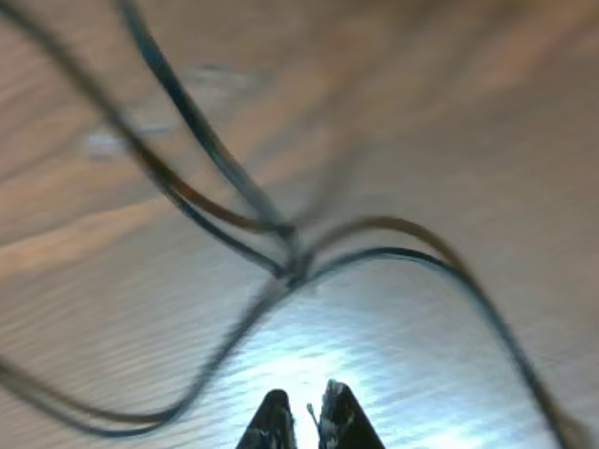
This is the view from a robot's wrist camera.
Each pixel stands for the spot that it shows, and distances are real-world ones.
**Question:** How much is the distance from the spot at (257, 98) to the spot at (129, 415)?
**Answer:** 167 millimetres

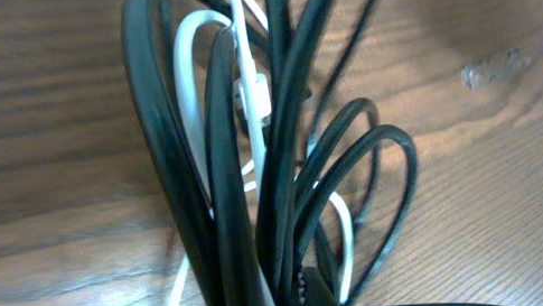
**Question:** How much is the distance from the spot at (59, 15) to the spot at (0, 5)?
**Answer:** 19 millimetres

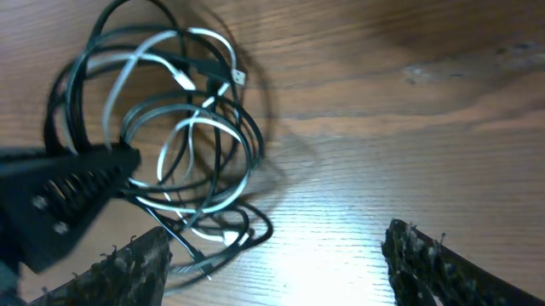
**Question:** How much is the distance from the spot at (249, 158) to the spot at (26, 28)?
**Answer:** 334 millimetres

